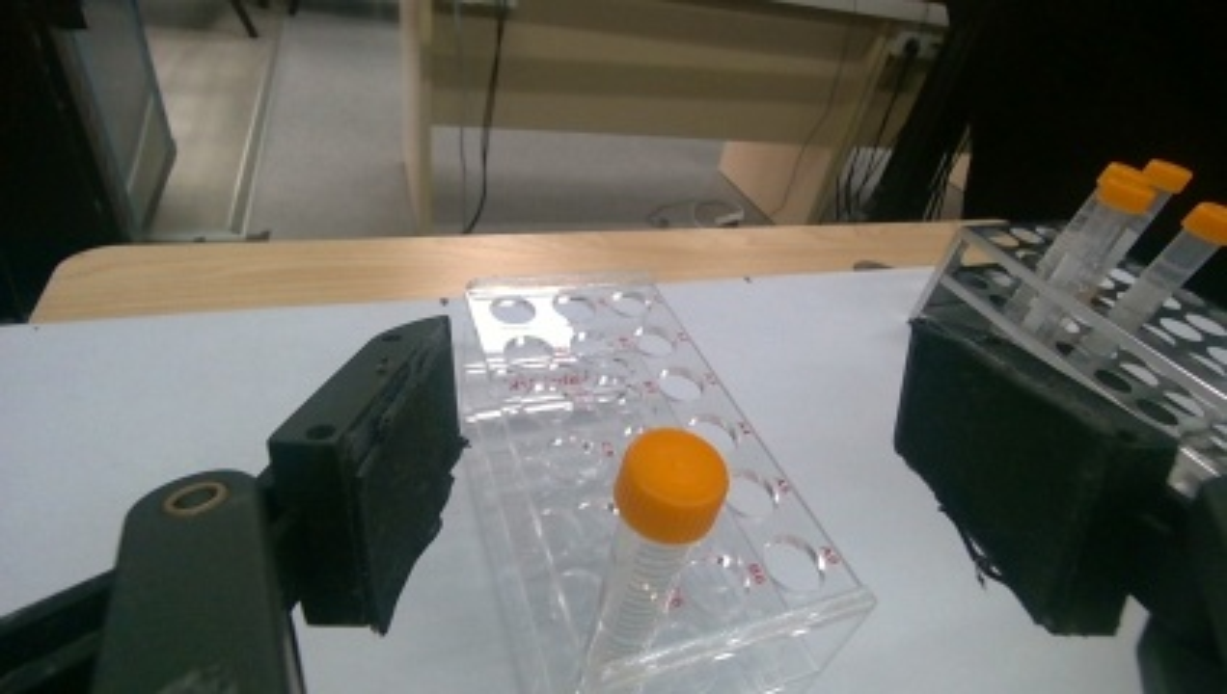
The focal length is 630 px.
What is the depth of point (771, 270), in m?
0.483
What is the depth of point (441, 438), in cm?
8.9
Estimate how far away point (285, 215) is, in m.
1.677
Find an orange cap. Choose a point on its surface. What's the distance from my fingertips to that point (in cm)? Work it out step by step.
Where the fingertips would meet: pixel (668, 357), depth: about 11.2 cm
Orange cap: pixel (669, 487), depth: about 11.6 cm
Ahead = object depth - fingertip depth = 11.6 - 11.2 = 0.4 cm
Right of the fingertips: about 0.1 cm
Down from the fingertips: about 2.4 cm
Total distance = sqrt(ahead^2 + right^2 + down^2) = sqrt(0.4^2 + 0.1^2 + 2.4^2) = 2.4 cm
